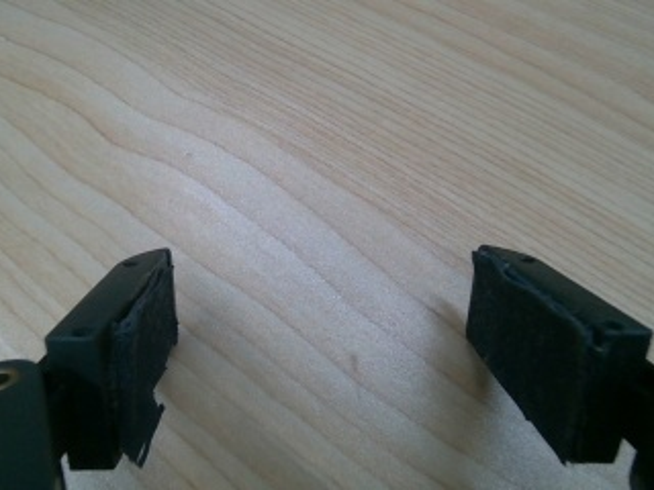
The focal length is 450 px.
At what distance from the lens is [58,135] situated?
129 mm

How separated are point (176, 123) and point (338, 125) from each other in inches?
2.01

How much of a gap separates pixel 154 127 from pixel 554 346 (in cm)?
12.1

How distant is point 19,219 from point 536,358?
4.97 inches

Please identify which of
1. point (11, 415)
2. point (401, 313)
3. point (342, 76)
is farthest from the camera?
point (342, 76)

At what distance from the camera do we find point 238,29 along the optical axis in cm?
16.2

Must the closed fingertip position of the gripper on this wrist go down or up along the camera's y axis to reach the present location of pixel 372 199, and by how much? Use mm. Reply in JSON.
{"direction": "up", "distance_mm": 20}

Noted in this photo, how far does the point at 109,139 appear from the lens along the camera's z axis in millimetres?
130

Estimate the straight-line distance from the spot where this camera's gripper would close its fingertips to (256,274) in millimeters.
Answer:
16

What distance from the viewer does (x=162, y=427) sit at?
0.093 metres

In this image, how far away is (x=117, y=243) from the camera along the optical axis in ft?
0.371

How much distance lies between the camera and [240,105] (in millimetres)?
142

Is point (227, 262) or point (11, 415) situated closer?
point (11, 415)

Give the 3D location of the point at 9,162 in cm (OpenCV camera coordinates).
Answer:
(-9.4, -2.5, 12.2)

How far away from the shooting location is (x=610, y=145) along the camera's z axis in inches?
5.82

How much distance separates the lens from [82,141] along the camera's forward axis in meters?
0.129

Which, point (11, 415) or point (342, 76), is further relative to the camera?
point (342, 76)

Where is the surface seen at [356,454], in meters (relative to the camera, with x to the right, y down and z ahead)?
(0.006, 0.044, 0.095)

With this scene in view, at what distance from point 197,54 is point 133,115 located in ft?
0.115

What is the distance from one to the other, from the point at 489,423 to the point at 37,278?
0.371 feet

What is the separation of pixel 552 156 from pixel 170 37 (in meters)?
0.136

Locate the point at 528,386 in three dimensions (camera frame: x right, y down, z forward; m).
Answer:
(0.033, 0.024, 0.077)

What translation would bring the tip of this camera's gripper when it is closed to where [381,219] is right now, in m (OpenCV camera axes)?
(0.017, -0.014, 0.013)

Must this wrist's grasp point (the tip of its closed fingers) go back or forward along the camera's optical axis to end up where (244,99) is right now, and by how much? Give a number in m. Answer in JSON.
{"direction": "forward", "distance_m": 0.031}

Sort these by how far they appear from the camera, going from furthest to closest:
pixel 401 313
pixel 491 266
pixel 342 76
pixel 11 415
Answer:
1. pixel 342 76
2. pixel 401 313
3. pixel 491 266
4. pixel 11 415

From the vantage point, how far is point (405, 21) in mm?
173

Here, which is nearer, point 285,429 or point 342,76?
point 285,429
